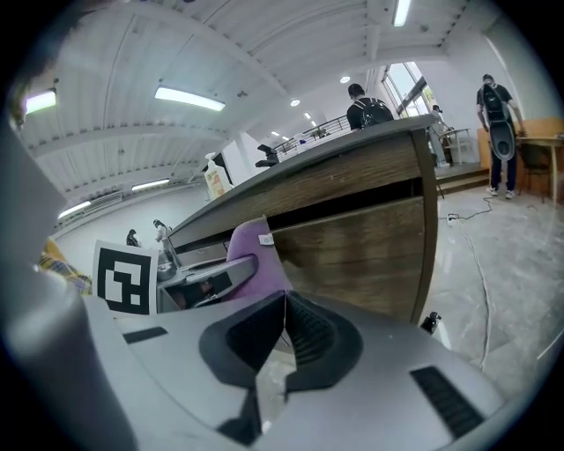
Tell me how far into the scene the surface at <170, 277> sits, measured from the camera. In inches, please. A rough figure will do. 4 inches.
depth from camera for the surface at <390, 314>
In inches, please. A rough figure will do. 7 inches.
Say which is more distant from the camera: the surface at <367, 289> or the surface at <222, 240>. The surface at <222, 240>.
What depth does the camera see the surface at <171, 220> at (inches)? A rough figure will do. 152 inches.
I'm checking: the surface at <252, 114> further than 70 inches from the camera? Yes.
